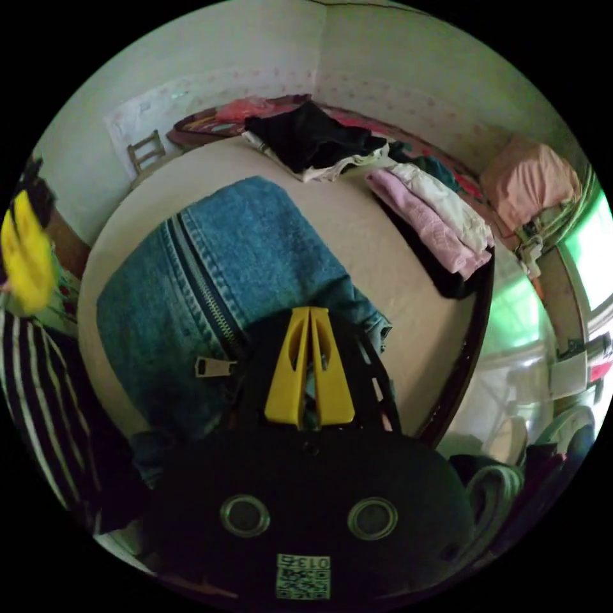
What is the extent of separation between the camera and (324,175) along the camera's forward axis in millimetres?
360

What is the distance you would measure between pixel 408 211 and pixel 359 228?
0.120 meters

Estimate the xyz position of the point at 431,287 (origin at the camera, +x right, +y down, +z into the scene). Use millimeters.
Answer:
(228, -46, 286)

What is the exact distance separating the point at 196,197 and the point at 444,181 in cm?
82.1

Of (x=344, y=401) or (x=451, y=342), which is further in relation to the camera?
(x=451, y=342)

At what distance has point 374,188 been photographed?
1.118 ft

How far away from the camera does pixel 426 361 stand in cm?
23.9

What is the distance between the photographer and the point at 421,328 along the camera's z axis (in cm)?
25.7

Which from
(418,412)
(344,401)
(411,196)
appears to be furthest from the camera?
(411,196)

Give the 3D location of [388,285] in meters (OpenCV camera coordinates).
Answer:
(0.133, -0.044, 0.278)

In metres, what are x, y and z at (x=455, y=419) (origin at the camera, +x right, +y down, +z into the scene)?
(0.192, 0.139, 0.161)

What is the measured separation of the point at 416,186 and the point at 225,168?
1.650ft

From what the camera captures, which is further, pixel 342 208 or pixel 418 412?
pixel 342 208

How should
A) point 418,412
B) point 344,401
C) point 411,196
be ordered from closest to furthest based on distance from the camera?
point 344,401 → point 418,412 → point 411,196

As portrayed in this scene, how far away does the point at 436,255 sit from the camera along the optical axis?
283 millimetres

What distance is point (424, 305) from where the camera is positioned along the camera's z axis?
272 millimetres

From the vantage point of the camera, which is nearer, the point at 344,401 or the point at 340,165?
the point at 344,401

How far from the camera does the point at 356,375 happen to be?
74 mm

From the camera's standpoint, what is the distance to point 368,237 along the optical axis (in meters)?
0.310

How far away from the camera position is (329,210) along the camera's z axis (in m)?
0.330

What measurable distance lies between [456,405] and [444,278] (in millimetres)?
223

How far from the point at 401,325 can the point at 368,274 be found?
0.098 metres

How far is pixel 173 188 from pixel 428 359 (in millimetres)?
726
